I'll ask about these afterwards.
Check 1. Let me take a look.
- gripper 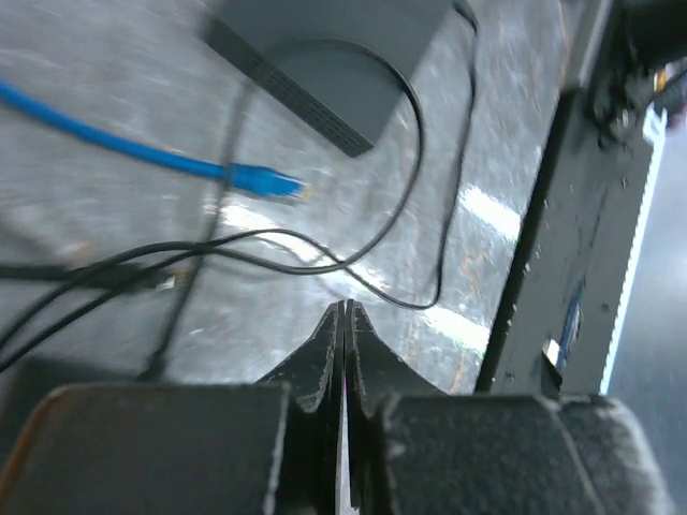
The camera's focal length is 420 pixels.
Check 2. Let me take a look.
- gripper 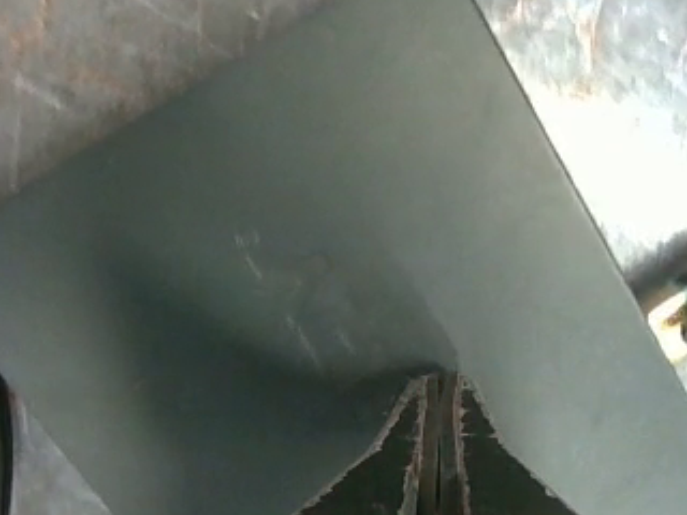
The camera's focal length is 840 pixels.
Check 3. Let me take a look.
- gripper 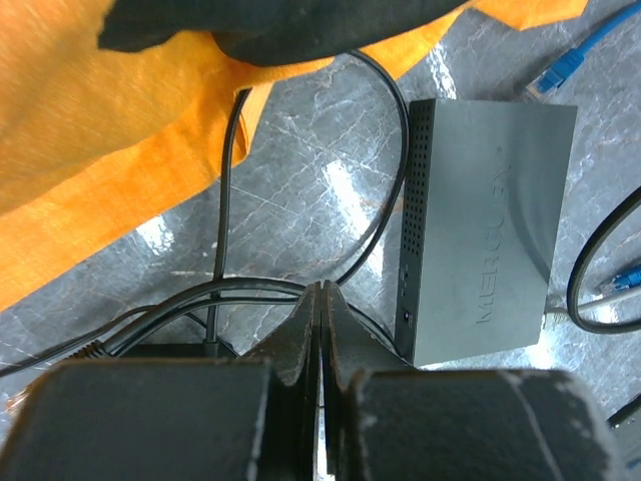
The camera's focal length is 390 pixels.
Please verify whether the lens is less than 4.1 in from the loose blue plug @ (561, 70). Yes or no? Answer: No
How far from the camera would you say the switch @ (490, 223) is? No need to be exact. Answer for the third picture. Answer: Approx. 9 in
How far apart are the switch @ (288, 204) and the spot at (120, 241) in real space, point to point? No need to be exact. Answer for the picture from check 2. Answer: Approx. 1 in
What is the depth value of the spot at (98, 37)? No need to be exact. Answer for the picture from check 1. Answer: Approx. 7 in
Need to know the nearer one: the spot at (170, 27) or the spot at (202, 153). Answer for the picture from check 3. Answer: The spot at (170, 27)
